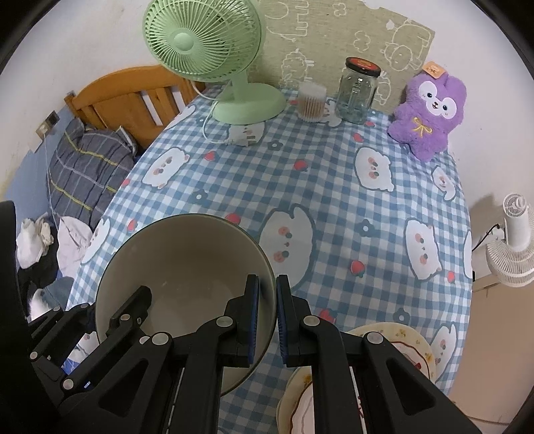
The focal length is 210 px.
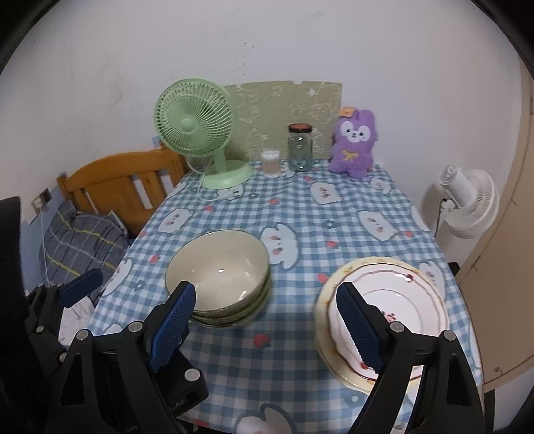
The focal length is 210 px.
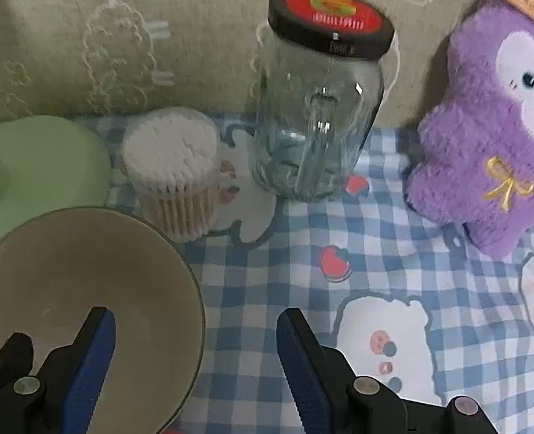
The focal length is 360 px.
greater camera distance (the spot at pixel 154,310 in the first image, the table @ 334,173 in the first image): The table @ 334,173 in the first image.
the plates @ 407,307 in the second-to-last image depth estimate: 23cm.
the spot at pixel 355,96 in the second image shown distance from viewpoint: 51cm.
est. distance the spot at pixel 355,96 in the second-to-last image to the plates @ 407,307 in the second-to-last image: 61cm.
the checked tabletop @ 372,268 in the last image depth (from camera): 25cm.
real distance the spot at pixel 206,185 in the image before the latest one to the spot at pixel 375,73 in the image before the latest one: 66cm.
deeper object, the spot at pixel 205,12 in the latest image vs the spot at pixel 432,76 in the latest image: The spot at pixel 432,76 in the latest image.
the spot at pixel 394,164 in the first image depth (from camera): 33cm.
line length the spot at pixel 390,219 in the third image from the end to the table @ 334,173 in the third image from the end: 12cm.
